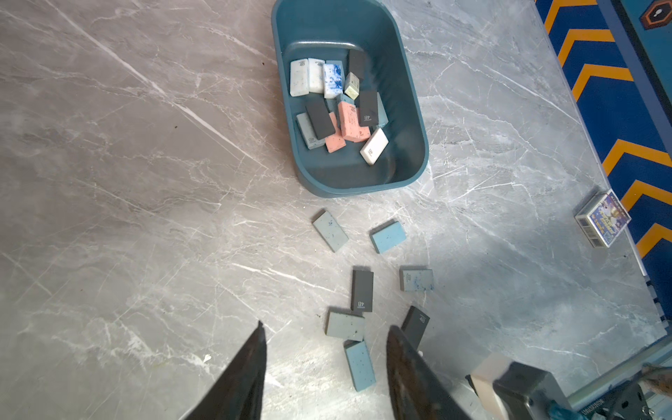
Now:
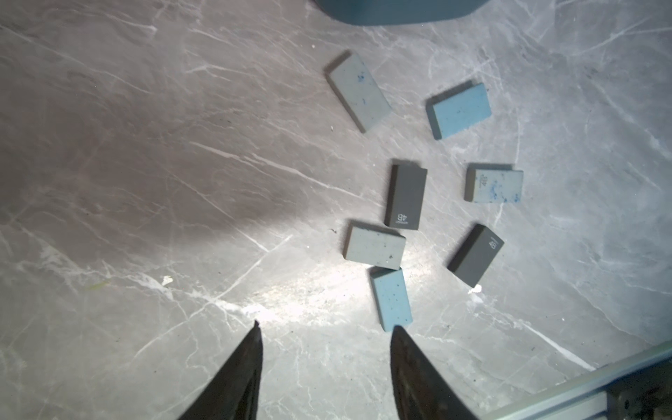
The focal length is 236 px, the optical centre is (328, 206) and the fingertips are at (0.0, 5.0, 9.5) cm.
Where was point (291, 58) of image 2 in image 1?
[292, 214]
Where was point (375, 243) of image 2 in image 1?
[345, 322]
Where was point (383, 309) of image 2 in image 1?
[354, 373]
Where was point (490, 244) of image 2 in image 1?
[420, 320]
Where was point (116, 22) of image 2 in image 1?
[200, 202]
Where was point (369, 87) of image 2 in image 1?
[335, 228]
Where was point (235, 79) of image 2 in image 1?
[261, 227]
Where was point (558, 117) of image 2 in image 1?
[448, 235]
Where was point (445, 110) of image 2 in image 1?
[379, 237]
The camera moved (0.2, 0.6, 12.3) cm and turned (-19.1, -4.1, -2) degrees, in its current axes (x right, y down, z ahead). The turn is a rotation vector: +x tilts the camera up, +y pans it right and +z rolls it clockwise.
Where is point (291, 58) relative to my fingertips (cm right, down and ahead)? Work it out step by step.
Same point in image 1: (292, 214)
Lens distortion: small, but non-square pixels can throw off triangulation
Depth by eye ~ 16.1 cm
Right of the camera ~ -2.6 cm
Down from the camera ~ -9.5 cm
Offset = (right, down, depth) - fingertips = (-2.6, -9.5, 16.1) - (0.0, 5.0, 9.5) = (-2.6, -14.5, 6.6) cm
Would closing now pinch that exact spot? no
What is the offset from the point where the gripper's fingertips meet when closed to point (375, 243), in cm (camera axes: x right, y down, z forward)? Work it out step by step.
Same point in image 1: (345, 322)
Lens distortion: small
With the camera's turn undone = (345, 322) rotated by (19.1, 4.1, 2) degrees = (357, 236)
Shift in x = 357 - 375 = -18 px
Pixels from centre = 357 - 328 = 29 px
Depth = (focal length * move right - pixels from centre * move ahead) / shift = (236 * 0.2 - 29 * 12.3) / (-18) = (47.2 - 356.7) / (-18) = -309.5 / (-18) = 17.2 cm
Right of the camera ~ 3.4 cm
Down from the camera ~ 2.5 cm
Offset = (right, down, depth) - fingertips = (3.4, 2.5, 17.2) - (0.0, 5.0, 9.5) = (3.4, -2.5, 7.7) cm
Would closing now pinch that exact spot? no
